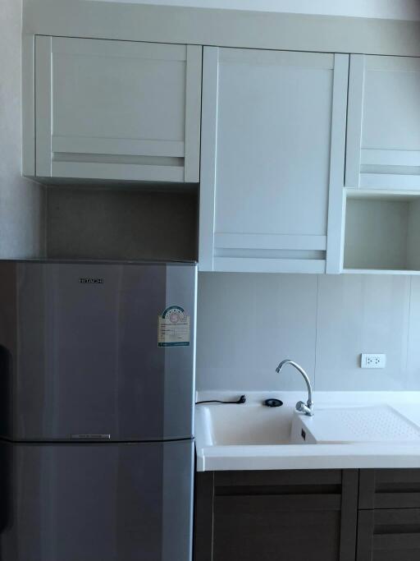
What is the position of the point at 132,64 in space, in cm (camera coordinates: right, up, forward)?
(-28, 78, 161)

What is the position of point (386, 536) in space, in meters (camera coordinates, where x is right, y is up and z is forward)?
(0.62, -0.90, 1.55)

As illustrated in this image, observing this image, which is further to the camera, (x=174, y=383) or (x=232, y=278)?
(x=232, y=278)

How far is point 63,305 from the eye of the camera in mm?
1357

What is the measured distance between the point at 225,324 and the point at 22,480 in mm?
1024

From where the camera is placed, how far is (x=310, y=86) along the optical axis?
1.67 m

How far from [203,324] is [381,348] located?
86 centimetres

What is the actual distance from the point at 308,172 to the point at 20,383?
124 cm

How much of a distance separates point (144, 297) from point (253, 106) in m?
0.84

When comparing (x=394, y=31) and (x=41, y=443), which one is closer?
(x=41, y=443)

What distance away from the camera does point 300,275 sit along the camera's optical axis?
2.07 metres

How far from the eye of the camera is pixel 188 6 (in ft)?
5.29

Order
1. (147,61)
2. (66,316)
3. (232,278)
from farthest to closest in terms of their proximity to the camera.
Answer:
(232,278) → (147,61) → (66,316)

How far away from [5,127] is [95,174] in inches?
12.8

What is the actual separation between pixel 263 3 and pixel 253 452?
1.62 m

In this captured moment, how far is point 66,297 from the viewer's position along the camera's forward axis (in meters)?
1.36

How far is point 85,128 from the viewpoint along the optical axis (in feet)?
5.28

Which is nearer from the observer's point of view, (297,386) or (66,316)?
(66,316)

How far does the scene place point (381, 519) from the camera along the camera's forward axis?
5.07ft

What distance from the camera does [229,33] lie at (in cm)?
163

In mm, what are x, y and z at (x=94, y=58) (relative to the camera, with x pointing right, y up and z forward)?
(-414, 796, 1594)

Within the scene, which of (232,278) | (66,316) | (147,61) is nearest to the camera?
(66,316)

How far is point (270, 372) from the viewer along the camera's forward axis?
2.07m
